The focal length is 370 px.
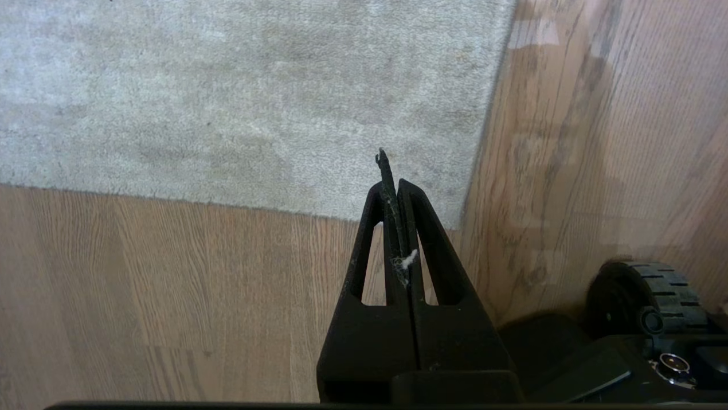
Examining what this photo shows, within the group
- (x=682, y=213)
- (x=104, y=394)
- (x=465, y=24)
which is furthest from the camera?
(x=104, y=394)

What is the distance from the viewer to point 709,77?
422 millimetres

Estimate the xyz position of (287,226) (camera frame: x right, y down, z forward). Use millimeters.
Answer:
(-106, 30, 515)

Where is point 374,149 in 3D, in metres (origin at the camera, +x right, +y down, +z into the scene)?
(0.013, -0.067, 0.457)

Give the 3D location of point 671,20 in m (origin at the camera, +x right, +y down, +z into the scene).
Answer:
(0.333, -0.200, 0.402)

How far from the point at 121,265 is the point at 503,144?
0.576 metres

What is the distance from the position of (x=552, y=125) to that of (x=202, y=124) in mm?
429

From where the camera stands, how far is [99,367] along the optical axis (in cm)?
64.4

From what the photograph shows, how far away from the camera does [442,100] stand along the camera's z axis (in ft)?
1.411

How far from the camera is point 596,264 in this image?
1.723ft

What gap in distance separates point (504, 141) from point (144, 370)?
694 millimetres

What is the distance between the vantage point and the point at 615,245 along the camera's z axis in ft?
1.679

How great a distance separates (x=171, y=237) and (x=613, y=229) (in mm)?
619

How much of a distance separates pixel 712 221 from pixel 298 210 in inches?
21.76

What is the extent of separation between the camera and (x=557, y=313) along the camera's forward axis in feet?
1.807

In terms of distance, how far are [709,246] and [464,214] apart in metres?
0.344

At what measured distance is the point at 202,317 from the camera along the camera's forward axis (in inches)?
23.19

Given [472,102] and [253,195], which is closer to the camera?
[472,102]

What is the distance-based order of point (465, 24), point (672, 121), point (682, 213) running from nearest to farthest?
point (465, 24) → point (672, 121) → point (682, 213)

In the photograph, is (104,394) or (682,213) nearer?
(682,213)

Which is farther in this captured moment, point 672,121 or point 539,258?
point 539,258

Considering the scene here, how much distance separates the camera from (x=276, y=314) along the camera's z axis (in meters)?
0.579

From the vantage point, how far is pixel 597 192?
482 millimetres
